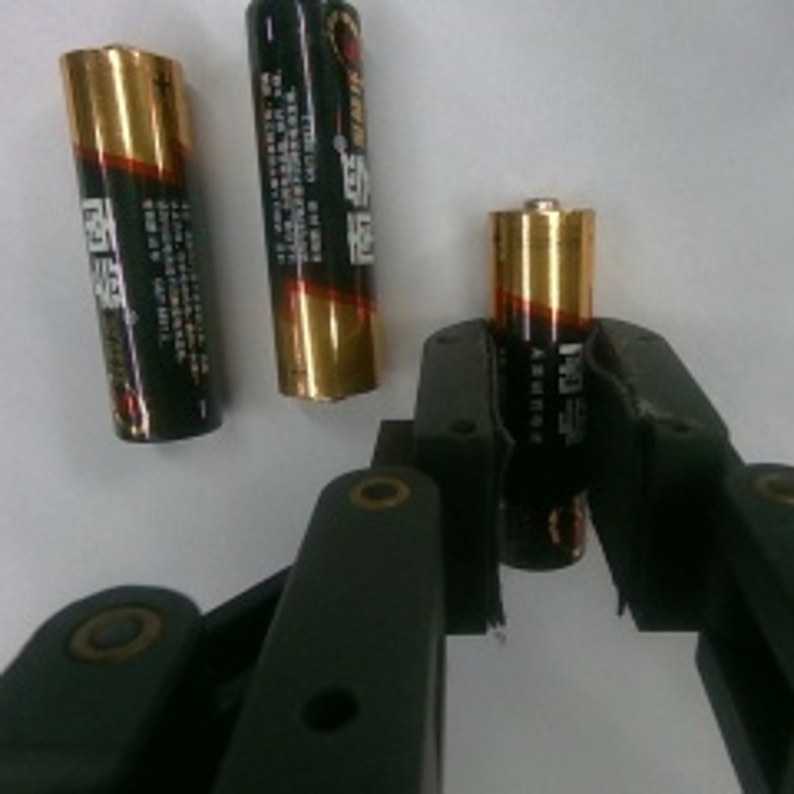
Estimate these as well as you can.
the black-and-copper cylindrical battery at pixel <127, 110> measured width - 13 mm
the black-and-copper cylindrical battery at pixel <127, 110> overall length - 49 mm
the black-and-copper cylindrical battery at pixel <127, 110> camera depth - 88 mm
